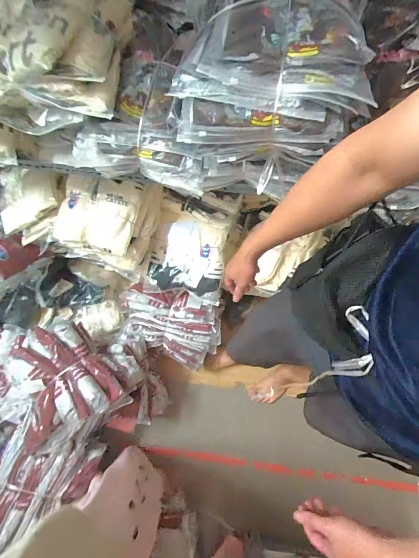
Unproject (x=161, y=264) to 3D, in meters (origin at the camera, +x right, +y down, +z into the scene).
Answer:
(-0.158, -0.049, 1.009)

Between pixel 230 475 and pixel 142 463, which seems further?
pixel 230 475

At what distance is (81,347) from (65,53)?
752 millimetres

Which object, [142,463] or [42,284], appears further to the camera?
[42,284]

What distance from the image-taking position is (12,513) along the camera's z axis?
2.888 ft

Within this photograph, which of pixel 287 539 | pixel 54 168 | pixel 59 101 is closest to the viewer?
pixel 59 101

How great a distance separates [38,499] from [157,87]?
116.6 cm

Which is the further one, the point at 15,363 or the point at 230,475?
the point at 230,475

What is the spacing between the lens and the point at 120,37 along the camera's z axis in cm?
59.1

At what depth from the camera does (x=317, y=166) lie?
382 mm

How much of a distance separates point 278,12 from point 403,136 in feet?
1.123

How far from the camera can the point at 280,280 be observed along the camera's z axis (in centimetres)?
99.8

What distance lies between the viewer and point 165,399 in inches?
45.70

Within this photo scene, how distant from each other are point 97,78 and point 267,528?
137.0cm

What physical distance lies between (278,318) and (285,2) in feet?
1.695

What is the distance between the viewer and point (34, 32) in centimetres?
50.7

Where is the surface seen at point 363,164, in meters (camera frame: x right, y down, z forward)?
(0.172, -0.127, 0.338)

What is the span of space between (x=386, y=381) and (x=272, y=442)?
0.980m

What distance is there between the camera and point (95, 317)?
3.989 ft

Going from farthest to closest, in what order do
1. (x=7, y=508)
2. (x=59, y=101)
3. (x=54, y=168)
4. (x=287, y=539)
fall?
1. (x=287, y=539)
2. (x=7, y=508)
3. (x=54, y=168)
4. (x=59, y=101)

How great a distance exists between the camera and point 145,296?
1088 mm

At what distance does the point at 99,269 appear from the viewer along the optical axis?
122.5cm

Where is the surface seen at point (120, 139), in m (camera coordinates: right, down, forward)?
(-0.182, -0.285, 0.618)
